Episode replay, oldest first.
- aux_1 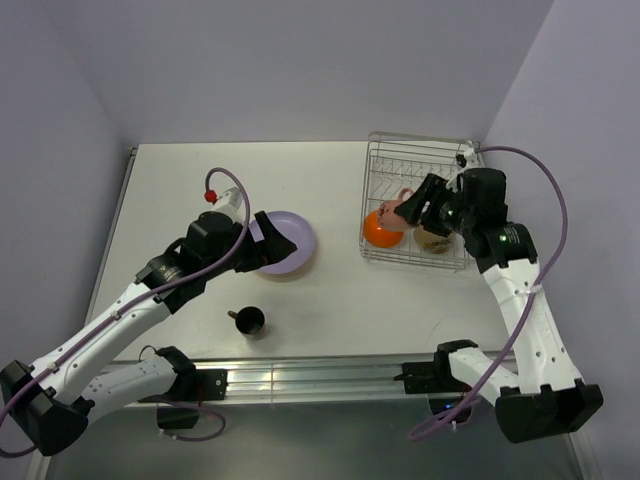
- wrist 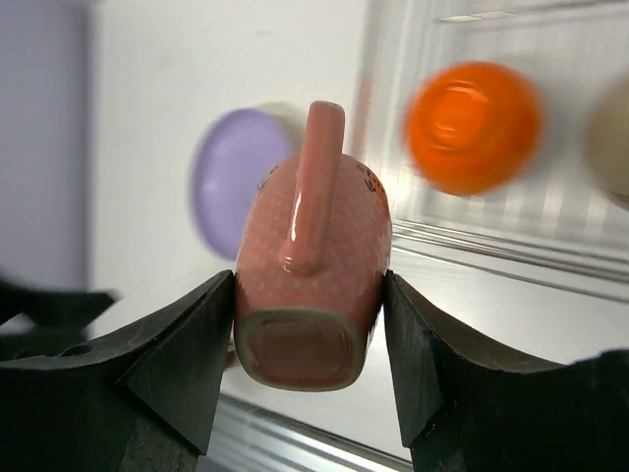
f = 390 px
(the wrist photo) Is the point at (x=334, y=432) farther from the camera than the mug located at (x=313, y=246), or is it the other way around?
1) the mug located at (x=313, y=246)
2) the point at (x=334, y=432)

2)

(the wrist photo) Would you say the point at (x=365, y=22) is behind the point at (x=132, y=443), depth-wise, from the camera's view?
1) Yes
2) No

1)

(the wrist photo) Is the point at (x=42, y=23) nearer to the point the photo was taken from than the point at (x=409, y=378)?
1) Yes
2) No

2)

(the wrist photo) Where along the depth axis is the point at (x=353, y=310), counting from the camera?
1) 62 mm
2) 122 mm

2)

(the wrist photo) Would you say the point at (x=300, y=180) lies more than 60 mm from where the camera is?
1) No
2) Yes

2)

